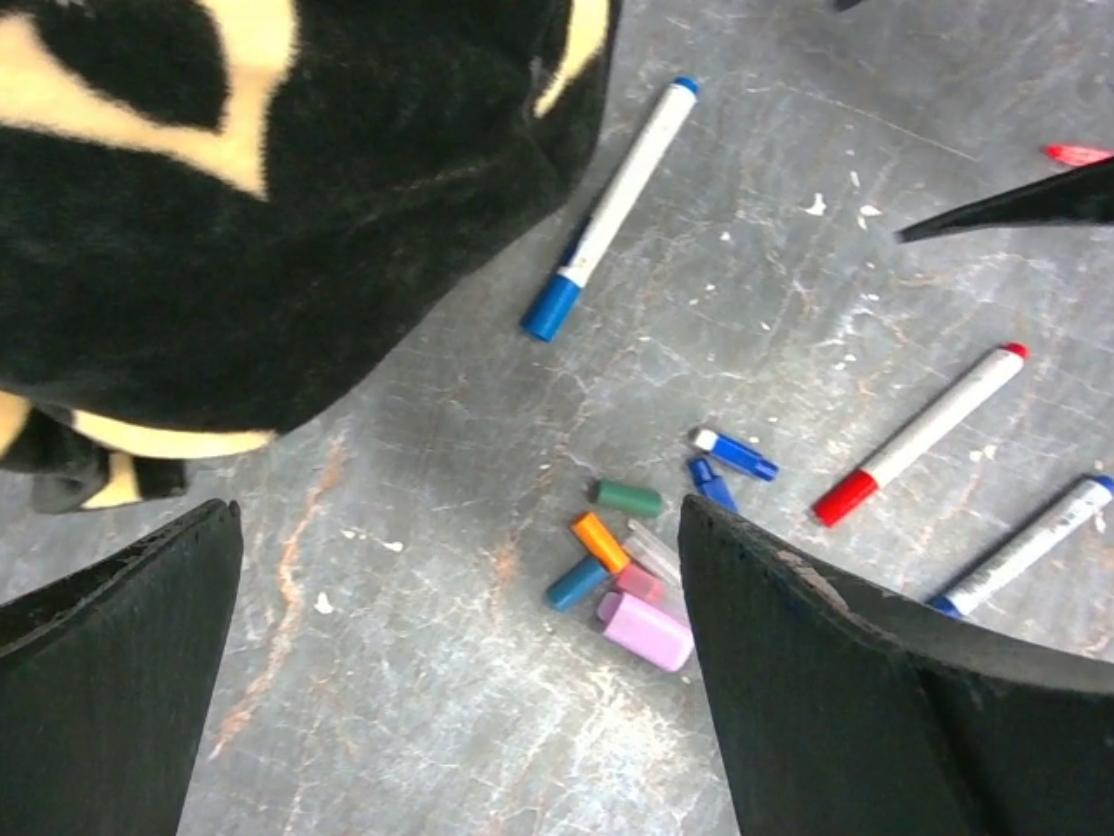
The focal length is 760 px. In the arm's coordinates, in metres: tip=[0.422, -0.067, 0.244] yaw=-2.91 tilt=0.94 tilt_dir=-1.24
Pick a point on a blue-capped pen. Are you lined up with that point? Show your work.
Blue-capped pen: at (618, 201)
Where the gripper would land if it went straight down: (522, 481)
Gap right in the picture: about 0.048 m
Gap up in the picture: about 0.135 m
Picture right, in the arm's axes = (cos(yaw), sin(yaw)) = (cos(-2.91), sin(-2.91)) = (-0.973, -0.230)
Picture up, in the arm's axes = (-sin(yaw), cos(yaw)) = (0.230, -0.973)
Move = gap right * picture right + gap up * picture up = 0.048 * (-0.973, -0.230) + 0.135 * (0.230, -0.973) = (-0.016, -0.142) m
Goal = tip + move = (0.422, -0.067) + (-0.016, -0.142) = (0.406, -0.209) m
Distance to move = sqrt((-0.016)^2 + (-0.142)^2) = 0.143 m
Lined up (within 0.02 m)? 0.143 >= 0.02, so no
